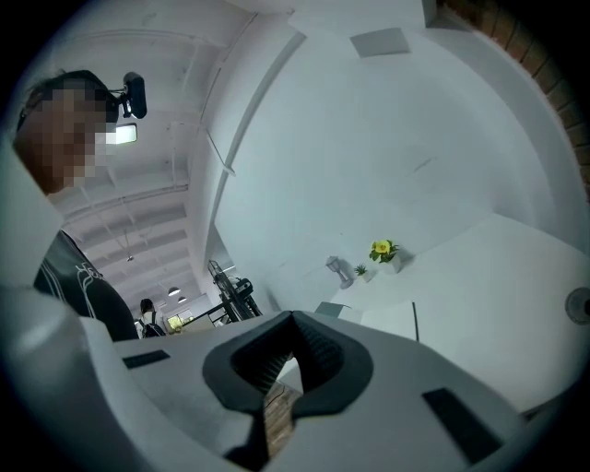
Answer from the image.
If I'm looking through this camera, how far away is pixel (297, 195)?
approximately 79.3 cm

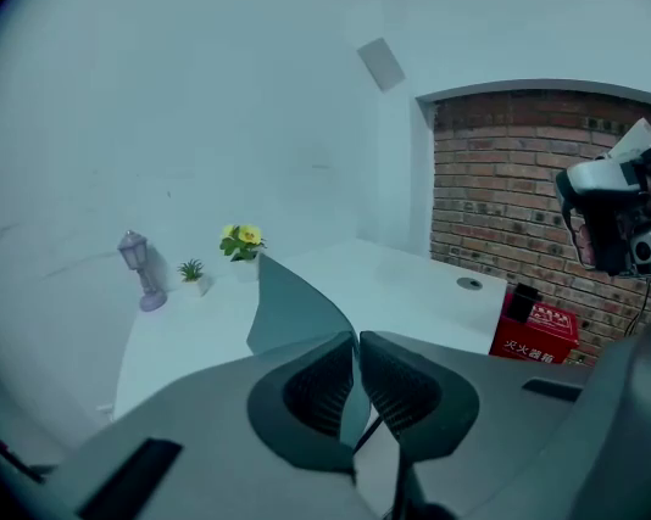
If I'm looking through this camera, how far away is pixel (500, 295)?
approximately 31.0 cm

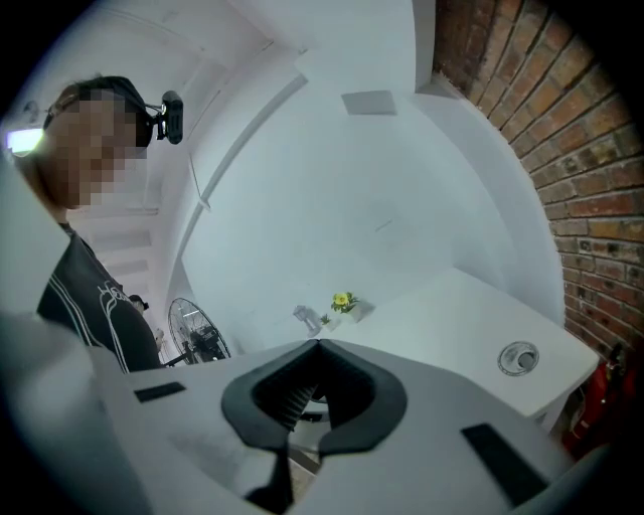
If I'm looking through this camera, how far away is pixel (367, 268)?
approximately 65.5 cm

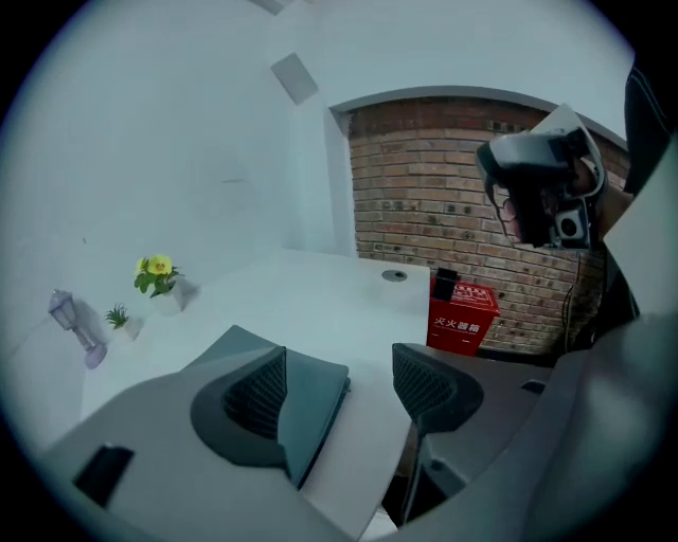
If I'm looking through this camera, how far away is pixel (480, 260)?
approximately 62.9 cm

